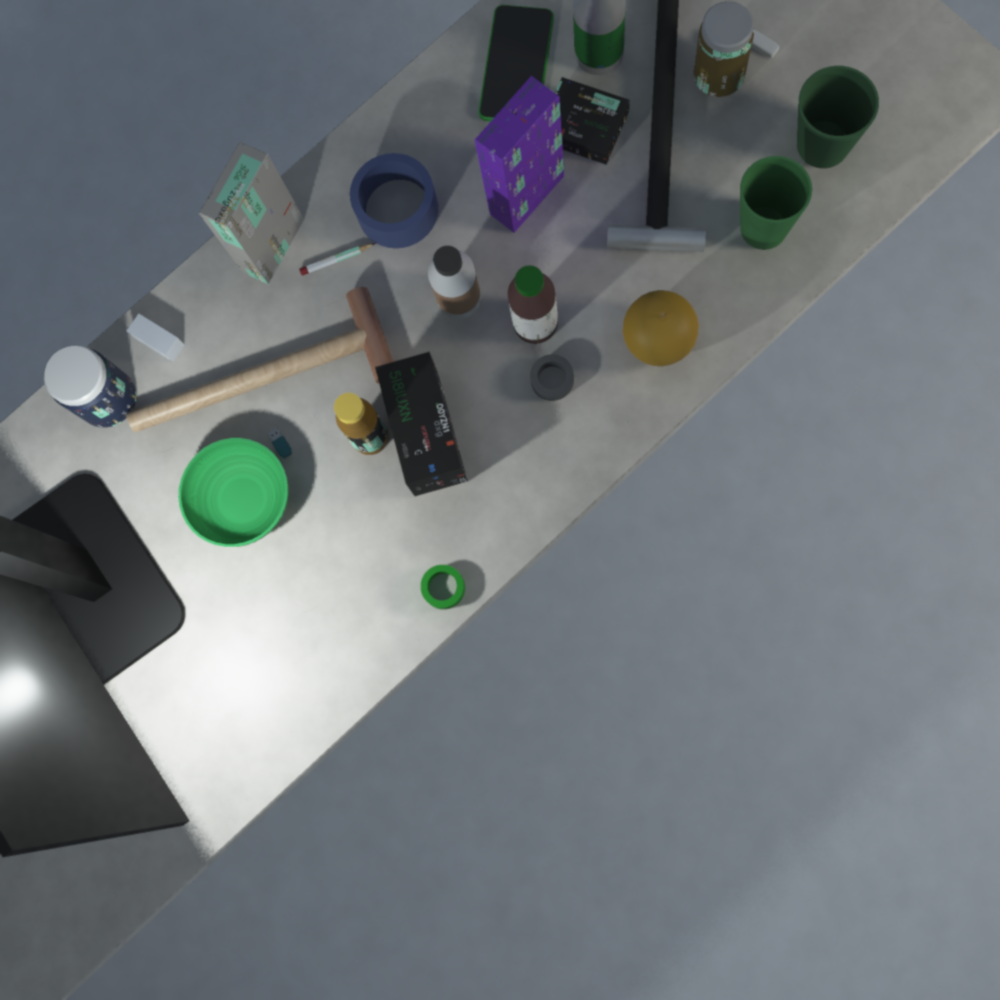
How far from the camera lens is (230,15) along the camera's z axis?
2.536 meters

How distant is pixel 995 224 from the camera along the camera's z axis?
2.330 metres

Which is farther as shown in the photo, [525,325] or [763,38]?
[763,38]

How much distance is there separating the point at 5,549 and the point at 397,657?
0.427m

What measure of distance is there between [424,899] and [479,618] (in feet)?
1.606

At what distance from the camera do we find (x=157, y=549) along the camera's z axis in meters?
1.435

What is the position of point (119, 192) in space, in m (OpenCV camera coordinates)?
(-0.742, -0.599, 2.479)

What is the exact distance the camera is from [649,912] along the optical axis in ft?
7.032

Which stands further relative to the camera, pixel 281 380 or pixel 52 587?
pixel 281 380

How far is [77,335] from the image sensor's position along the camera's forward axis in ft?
7.963

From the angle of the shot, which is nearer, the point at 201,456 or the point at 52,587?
the point at 52,587

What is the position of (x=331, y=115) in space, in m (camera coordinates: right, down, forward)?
(-0.328, -0.749, 2.476)

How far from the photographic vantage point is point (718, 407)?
90.69 inches

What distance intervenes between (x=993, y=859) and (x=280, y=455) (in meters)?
1.424

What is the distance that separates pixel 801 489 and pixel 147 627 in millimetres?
1271

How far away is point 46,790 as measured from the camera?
3.199 feet

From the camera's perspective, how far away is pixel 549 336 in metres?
1.440
